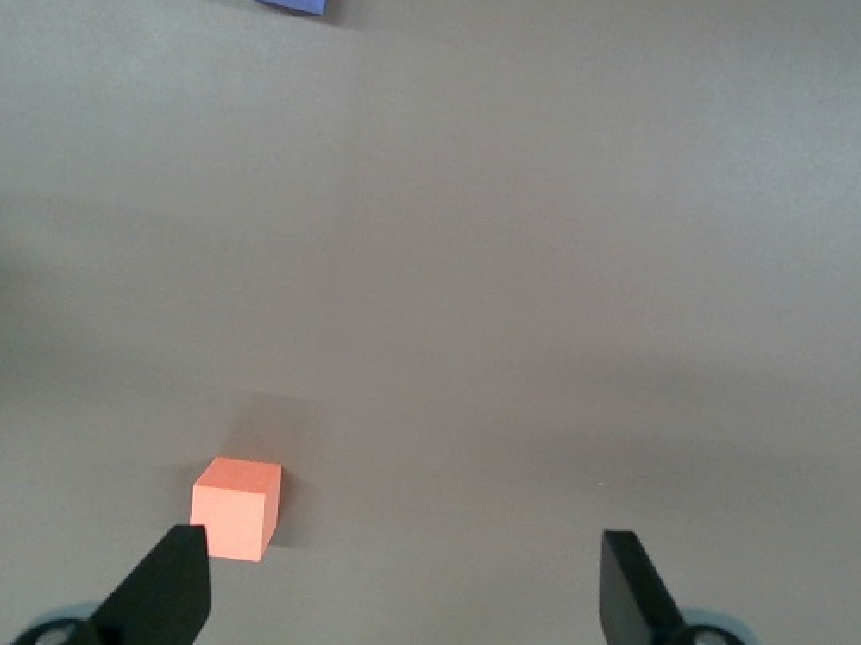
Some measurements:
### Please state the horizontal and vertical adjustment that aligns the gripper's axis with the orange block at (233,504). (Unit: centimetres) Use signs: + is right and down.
(-16.8, 15.4)

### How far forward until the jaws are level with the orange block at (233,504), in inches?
14.7

